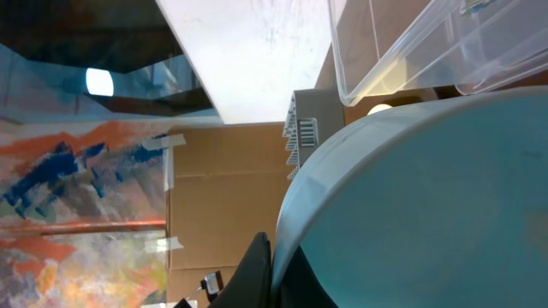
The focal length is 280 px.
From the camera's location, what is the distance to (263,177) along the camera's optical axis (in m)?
1.25

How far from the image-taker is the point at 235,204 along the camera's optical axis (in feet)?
4.07

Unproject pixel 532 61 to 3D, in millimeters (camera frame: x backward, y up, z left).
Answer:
(-158, 53, -150)

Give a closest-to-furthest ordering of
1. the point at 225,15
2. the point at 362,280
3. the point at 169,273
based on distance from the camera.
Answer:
the point at 362,280
the point at 225,15
the point at 169,273

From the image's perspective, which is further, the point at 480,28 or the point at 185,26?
the point at 185,26

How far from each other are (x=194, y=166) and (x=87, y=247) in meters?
0.59

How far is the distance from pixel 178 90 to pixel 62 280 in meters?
0.97

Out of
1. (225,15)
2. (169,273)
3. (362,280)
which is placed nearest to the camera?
(362,280)

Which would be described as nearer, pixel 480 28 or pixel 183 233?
pixel 480 28

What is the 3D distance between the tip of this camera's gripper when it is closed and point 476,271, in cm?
11.0

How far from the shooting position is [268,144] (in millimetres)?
1284

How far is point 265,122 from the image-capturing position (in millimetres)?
1261

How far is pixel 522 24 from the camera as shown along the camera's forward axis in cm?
14.5

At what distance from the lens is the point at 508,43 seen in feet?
0.53

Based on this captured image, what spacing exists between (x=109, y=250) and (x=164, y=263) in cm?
25.9

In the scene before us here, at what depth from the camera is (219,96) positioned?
3.106 feet

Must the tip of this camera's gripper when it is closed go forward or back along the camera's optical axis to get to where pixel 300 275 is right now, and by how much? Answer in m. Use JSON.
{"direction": "back", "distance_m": 0.031}

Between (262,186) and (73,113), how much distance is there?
0.91 m

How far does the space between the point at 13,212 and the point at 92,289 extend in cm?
50.6

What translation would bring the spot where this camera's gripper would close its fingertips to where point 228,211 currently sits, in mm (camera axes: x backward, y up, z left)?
(-1140, -228, 192)

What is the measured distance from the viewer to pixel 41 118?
1.30 m

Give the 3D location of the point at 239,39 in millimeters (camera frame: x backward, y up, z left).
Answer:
(-627, 256, 73)

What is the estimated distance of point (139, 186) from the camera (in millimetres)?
1274

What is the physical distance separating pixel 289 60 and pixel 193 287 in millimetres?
1019

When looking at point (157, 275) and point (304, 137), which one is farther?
point (157, 275)

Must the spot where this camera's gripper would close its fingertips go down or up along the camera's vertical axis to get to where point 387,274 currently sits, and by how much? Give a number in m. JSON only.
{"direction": "down", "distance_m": 0.026}

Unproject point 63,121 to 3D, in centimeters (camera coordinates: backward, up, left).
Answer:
(-130.7, 15.1, 98.7)
